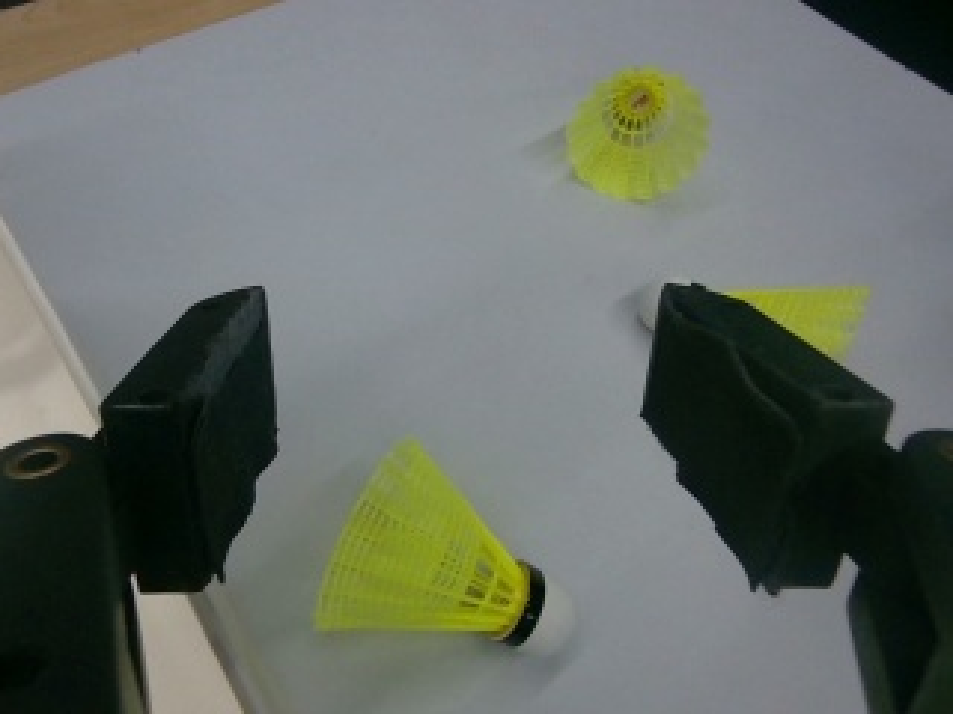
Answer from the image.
- camera range to the yellow plastic shuttlecock at (638, 126): 331 mm
- the yellow plastic shuttlecock at (638, 126) - width: 62 mm
